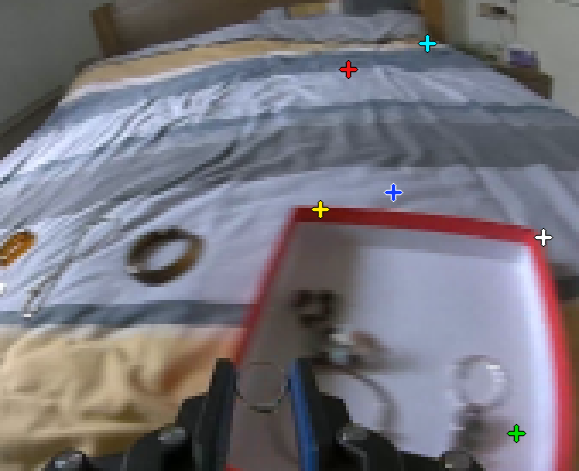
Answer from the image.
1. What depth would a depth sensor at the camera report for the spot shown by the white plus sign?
264 mm
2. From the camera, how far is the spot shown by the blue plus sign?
344 mm
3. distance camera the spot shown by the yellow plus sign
280 mm
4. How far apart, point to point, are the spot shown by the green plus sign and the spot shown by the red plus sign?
883 mm
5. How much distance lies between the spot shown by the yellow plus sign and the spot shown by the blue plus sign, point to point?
107 mm
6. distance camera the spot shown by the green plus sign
153 mm
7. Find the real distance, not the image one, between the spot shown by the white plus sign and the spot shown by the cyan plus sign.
1205 mm
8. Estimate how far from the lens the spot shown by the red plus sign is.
833 mm
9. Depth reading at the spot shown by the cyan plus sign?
1137 mm
